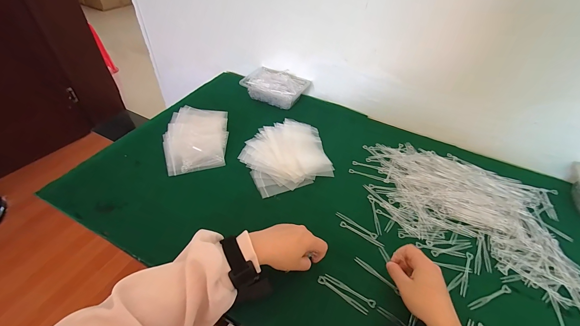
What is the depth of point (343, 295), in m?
0.428
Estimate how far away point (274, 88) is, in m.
0.771
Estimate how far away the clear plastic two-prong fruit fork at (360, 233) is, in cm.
51.0
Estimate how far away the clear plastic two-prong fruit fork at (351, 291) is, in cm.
43.6
